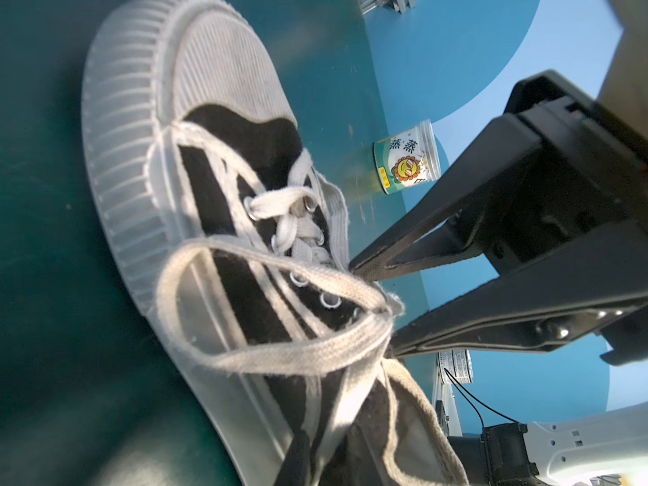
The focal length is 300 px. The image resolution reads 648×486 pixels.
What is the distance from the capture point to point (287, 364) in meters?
0.077

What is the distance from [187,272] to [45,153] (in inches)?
2.06

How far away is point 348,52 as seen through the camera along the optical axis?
42.4 centimetres

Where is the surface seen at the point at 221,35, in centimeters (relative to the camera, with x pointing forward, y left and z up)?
(10.8, 3.6, 6.7)

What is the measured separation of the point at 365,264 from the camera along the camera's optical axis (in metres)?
0.132

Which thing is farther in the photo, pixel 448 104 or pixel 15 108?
pixel 448 104

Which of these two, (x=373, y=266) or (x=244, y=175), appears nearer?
(x=244, y=175)

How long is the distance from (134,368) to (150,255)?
0.123 ft

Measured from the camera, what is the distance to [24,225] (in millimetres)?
78

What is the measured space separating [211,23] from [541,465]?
1.720 feet

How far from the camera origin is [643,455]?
0.291m

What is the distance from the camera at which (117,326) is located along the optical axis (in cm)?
9.2

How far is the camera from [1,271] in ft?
0.238

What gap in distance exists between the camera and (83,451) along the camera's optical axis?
7.7 cm

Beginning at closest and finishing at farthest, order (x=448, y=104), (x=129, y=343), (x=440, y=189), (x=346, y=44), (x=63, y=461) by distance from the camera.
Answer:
(x=63, y=461) → (x=129, y=343) → (x=440, y=189) → (x=346, y=44) → (x=448, y=104)

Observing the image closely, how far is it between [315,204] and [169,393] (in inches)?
3.43

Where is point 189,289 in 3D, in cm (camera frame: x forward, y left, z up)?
(8.2, 3.7, -1.2)

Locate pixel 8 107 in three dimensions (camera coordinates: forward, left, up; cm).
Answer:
(8.2, 8.3, 3.3)

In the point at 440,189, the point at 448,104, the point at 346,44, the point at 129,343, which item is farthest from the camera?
the point at 448,104

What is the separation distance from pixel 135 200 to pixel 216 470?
98 mm

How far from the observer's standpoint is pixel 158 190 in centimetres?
8.3

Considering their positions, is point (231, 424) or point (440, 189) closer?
point (231, 424)
